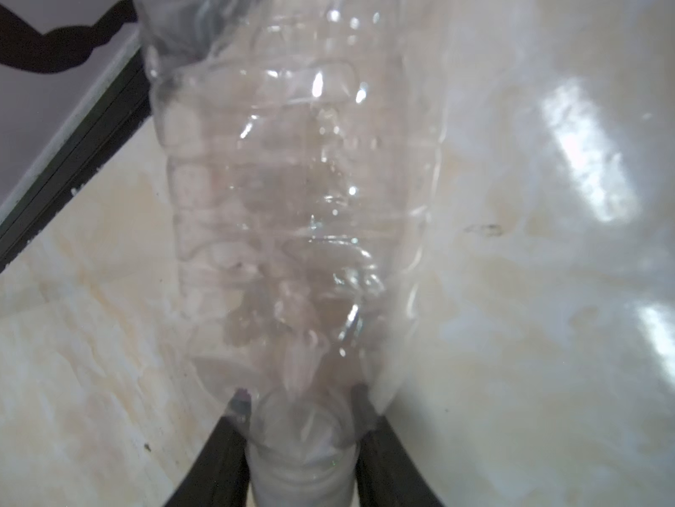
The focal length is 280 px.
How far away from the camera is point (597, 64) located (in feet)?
0.220

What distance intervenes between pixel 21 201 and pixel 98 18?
0.614 ft

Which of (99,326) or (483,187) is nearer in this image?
(483,187)

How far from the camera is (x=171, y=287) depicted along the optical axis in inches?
4.56

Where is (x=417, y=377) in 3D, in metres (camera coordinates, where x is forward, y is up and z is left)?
(0.093, -0.035, -0.024)

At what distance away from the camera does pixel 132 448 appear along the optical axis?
0.148m

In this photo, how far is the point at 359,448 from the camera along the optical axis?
77 millimetres

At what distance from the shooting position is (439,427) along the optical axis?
94mm

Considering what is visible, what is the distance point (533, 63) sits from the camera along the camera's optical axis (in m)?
0.069

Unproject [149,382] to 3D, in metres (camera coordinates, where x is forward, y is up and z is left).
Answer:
(0.133, -0.060, 0.094)

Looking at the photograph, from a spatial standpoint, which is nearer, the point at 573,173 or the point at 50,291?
the point at 573,173

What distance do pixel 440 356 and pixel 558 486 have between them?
42mm

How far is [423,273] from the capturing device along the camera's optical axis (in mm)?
86

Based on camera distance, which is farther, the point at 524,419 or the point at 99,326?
the point at 99,326

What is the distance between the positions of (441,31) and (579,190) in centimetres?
4.8

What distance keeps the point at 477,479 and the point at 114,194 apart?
0.549 ft

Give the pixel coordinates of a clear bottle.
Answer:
(293, 175)

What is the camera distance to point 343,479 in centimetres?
7.4
